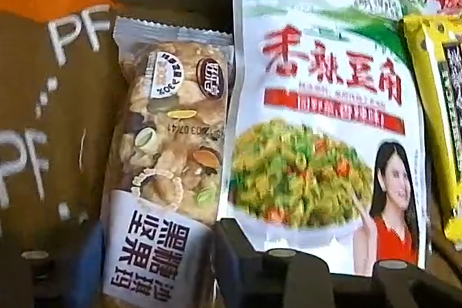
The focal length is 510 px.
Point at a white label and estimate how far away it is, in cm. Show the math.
Pixel: (156, 256)
Edge pixels: (107, 247), (204, 266)
Span in pixels = √((204 − 107)² + (266 − 247)²) = 99 px
Actual span ≈ 2.7 cm
Distance = focal length × actual span / span in pixels = 510 × 2.7 / 99 = 13.9 cm
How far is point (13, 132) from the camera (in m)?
0.18
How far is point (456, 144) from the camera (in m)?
0.21
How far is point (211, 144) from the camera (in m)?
0.16
